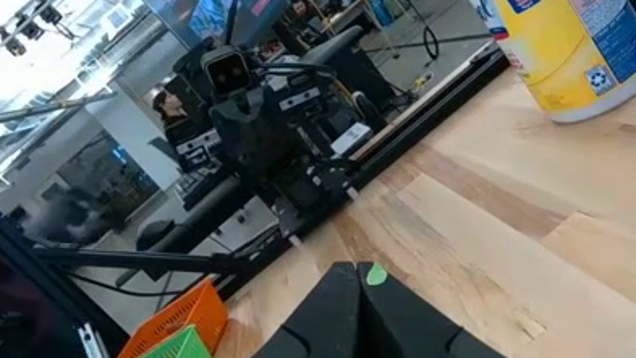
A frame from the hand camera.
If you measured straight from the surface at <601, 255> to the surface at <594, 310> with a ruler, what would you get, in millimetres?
47 millimeters
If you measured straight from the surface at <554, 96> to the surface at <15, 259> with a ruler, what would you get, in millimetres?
700 millimeters
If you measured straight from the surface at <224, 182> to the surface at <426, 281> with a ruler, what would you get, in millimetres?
806 millimeters
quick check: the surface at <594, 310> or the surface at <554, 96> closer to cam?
The surface at <594, 310>
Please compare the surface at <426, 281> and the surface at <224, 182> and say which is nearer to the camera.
The surface at <426, 281>
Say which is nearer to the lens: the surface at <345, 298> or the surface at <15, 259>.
The surface at <345, 298>
